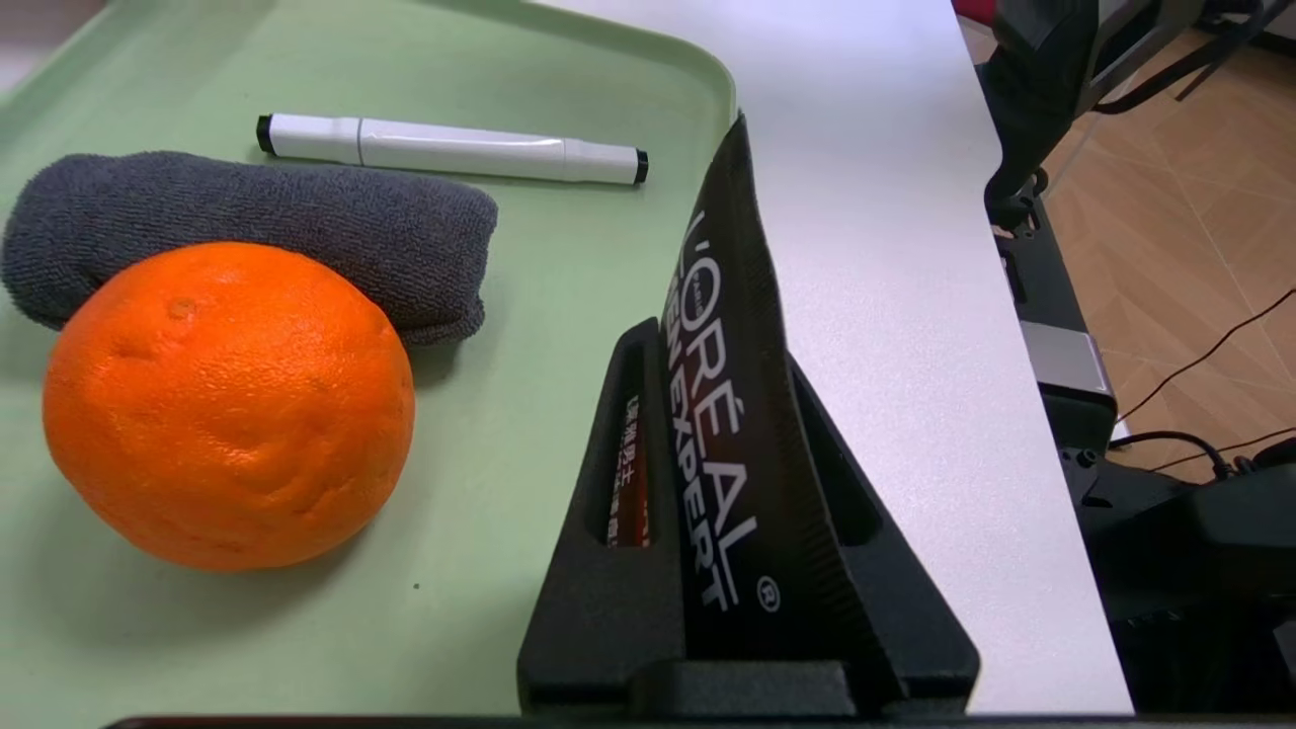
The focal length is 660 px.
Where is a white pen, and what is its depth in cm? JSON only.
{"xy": [371, 143], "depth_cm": 25.2}
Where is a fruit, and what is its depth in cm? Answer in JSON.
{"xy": [231, 383], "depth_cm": 12.7}
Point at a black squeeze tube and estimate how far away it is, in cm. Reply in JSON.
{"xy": [772, 598], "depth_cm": 8.3}
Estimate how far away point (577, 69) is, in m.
0.330
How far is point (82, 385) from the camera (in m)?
0.123
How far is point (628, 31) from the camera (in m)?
0.341
